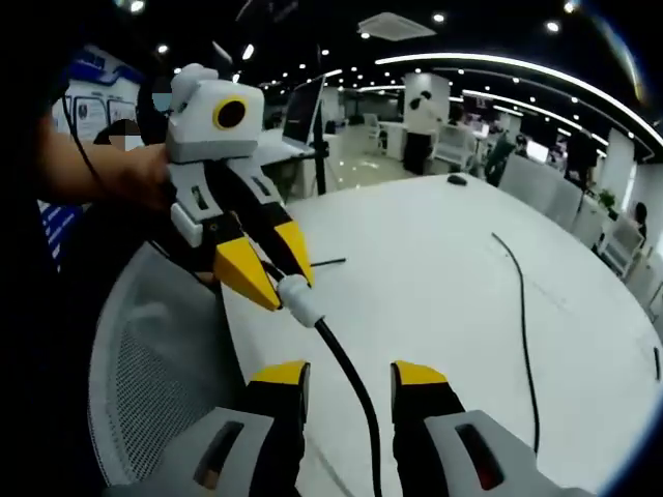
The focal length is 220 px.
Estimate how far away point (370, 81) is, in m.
4.681
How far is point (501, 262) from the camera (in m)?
0.422
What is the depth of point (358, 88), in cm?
490.1
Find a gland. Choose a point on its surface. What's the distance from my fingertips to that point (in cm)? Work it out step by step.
Where the fingertips would meet: pixel (347, 358), depth ≈ 12.5 cm
Gland: pixel (292, 298), depth ≈ 11.3 cm
Forward = object depth - fingertip depth = 11.3 - 12.5 = -1.2 cm
Right of the fingertips ≈ -3.0 cm
Down from the fingertips ≈ -4.0 cm
Distance = √(forward² + right² + down²) = √((-1.2)² + (-3.0)² + (-4.0)²) = 5.1 cm
